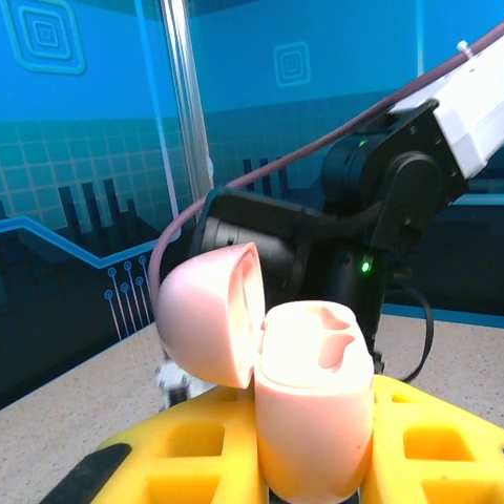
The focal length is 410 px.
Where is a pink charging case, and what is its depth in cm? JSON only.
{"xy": [312, 399], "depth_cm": 5.9}
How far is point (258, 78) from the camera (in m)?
0.829
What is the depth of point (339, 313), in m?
0.083
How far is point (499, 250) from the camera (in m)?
0.717
